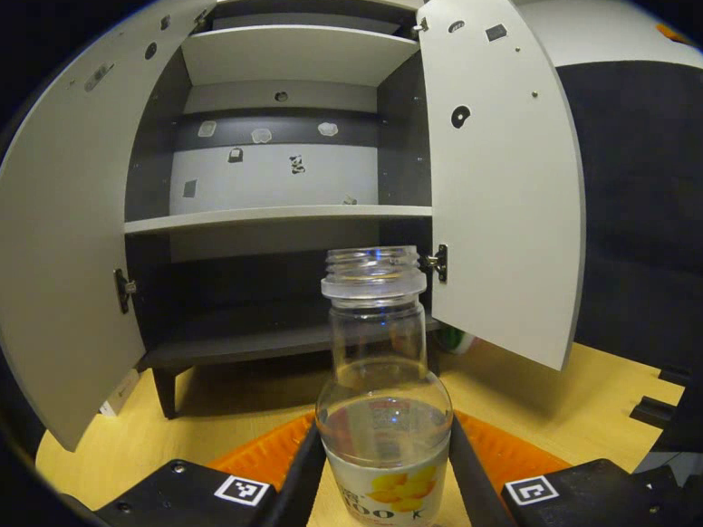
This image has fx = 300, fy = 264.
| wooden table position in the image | (588,393) |
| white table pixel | Can't see any white table |
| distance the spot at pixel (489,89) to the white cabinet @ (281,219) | 33.9 centimetres |
